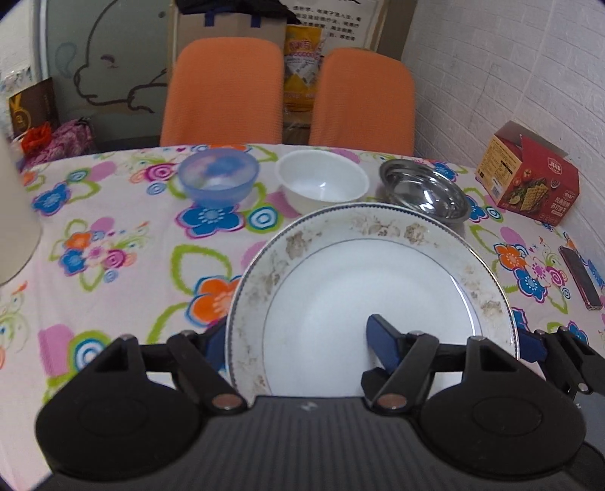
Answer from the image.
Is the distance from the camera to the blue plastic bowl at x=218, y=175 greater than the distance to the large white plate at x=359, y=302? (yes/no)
yes

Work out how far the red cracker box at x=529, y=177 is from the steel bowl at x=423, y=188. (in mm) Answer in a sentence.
A straight line from the red cracker box at x=529, y=177 to the steel bowl at x=423, y=188 would be 255 mm long.

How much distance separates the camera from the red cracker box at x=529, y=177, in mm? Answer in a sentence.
The distance from the camera to the red cracker box at x=529, y=177 is 410 mm.

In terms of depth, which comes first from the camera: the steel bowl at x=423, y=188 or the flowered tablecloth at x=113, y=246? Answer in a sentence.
Comparing the steel bowl at x=423, y=188 and the flowered tablecloth at x=113, y=246, the smaller distance from the camera belongs to the flowered tablecloth.

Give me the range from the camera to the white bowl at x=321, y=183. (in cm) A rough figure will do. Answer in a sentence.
In camera coordinates, the white bowl at x=321, y=183 has a depth of 38 cm.

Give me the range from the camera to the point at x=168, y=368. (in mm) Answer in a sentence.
In camera coordinates, the point at x=168, y=368 has a depth of 84 mm.

